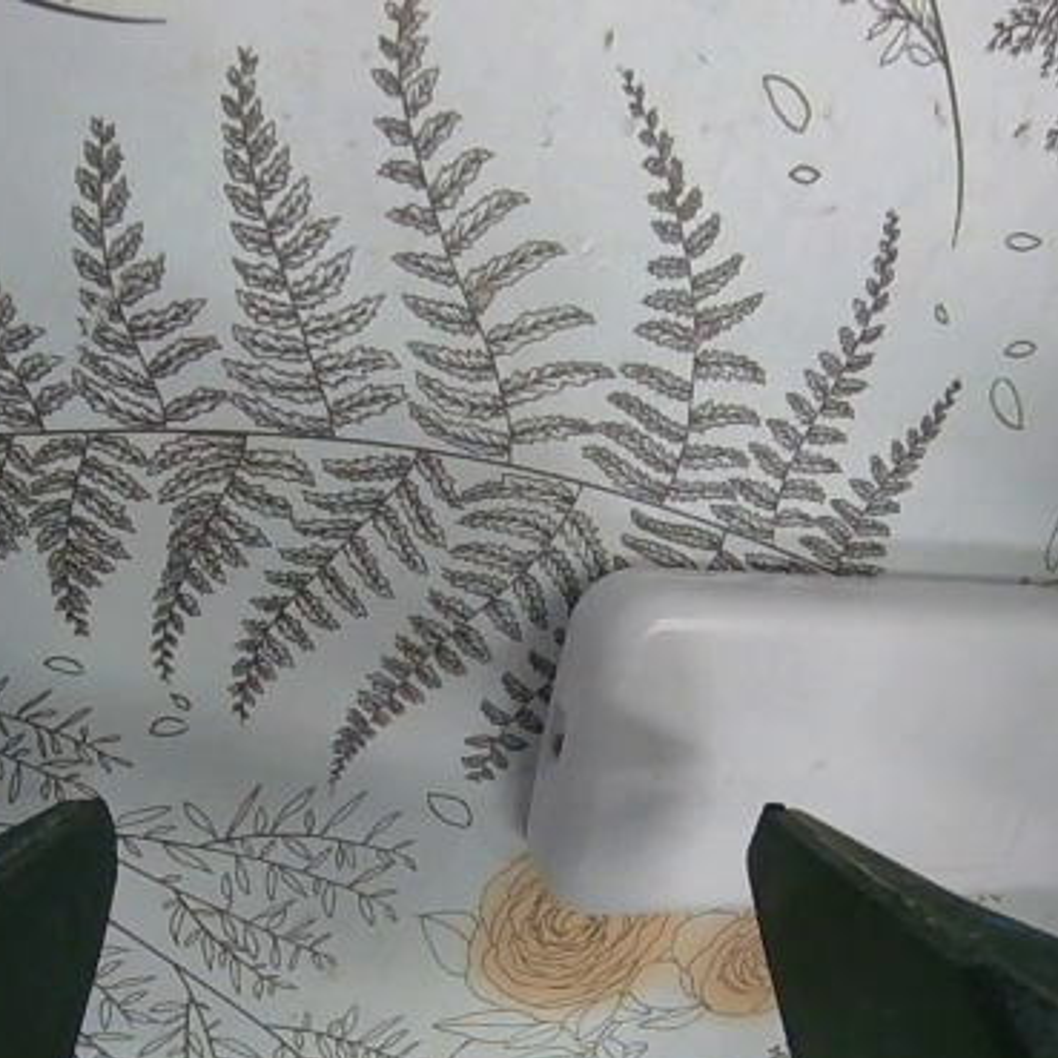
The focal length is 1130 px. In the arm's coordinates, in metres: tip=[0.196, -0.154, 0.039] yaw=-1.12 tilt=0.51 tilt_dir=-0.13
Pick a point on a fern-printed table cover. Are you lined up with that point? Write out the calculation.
Fern-printed table cover: pixel (150, 402)
Spot straight below the gripper: (385, 748)
Offset right in the picture ≈ -0.029 m
Offset up in the picture ≈ 0.053 m
Picture right, in the arm's axes = (cos(yaw), sin(yaw)) = (cos(-1.12), sin(-1.12)) = (0.436, -0.900)
Picture up, in the arm's axes = (-sin(yaw), cos(yaw)) = (0.900, 0.436)
Move = offset right × picture right + offset up × picture up = -0.029 × (0.436, -0.900) + 0.053 × (0.900, 0.436) = (0.035, 0.049) m
Target = tip + move = (0.196, -0.154) + (0.035, 0.049) = (0.231, -0.105) m
Distance to move = √(0.035² + 0.049²) = 0.060 m
Lined up (within 0.02 m)? 0.060 ≥ 0.02, so no
